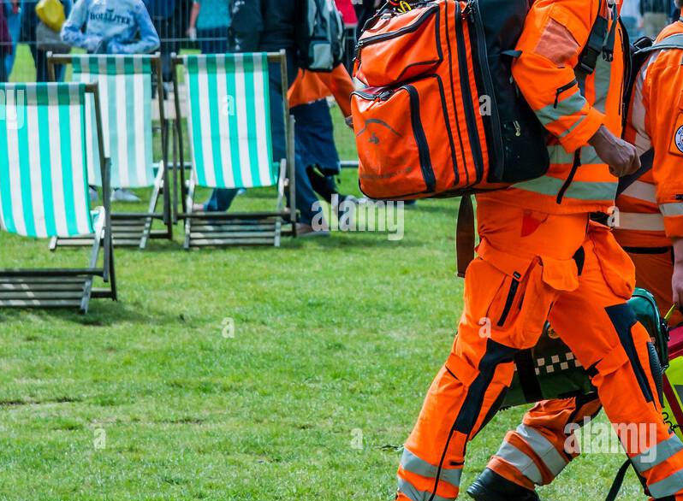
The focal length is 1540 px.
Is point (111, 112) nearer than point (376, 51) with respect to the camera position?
No

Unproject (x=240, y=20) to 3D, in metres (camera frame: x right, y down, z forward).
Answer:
(-0.75, -1.71, 11.43)

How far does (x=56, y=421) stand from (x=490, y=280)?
260 centimetres

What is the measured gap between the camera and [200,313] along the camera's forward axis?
8757 mm

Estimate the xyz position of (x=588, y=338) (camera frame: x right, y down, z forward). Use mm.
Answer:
(757, 272, 4706)

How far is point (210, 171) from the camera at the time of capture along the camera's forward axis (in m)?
11.0

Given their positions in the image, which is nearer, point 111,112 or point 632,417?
point 632,417

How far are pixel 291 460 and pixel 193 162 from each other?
17.6 feet

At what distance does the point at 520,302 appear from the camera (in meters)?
4.63

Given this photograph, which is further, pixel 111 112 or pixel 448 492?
pixel 111 112

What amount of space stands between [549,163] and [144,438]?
2.48 meters

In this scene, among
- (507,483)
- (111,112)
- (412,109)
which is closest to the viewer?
(412,109)

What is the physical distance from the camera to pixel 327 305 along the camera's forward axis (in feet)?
29.0

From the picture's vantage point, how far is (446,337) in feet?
26.6

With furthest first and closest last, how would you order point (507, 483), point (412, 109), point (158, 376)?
1. point (158, 376)
2. point (507, 483)
3. point (412, 109)

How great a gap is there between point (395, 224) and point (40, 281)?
3.45 meters

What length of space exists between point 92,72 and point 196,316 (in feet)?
10.5

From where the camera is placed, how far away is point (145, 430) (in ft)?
21.1

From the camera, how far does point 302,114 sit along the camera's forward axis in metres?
11.9

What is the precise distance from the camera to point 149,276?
9966 mm

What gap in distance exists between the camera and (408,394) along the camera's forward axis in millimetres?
6951

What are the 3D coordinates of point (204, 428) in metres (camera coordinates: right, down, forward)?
(-0.57, 0.75, 6.44)

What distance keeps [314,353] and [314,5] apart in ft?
14.3
